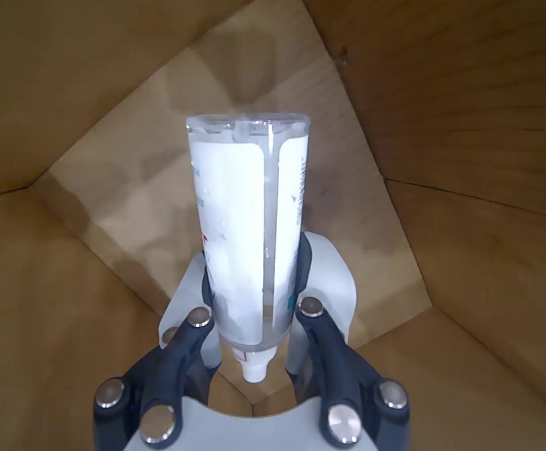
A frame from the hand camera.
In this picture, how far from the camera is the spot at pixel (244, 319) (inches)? 3.8 in
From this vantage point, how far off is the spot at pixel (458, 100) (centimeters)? 10.1 cm
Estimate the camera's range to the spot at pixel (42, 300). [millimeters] 131 mm
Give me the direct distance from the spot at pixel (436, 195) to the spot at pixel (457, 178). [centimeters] 2.7 cm
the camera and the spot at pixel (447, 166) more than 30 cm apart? No
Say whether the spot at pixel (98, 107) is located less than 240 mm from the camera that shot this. Yes
